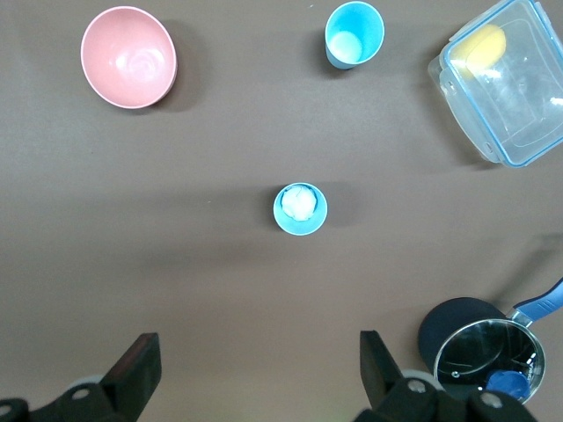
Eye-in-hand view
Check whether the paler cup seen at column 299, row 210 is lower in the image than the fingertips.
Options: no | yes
no

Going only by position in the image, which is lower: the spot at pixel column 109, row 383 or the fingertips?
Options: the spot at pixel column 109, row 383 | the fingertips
the spot at pixel column 109, row 383

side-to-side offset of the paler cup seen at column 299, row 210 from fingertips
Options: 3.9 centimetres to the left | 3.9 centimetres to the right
3.9 centimetres to the right

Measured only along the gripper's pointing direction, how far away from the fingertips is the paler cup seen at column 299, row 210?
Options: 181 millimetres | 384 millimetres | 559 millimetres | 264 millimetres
384 millimetres

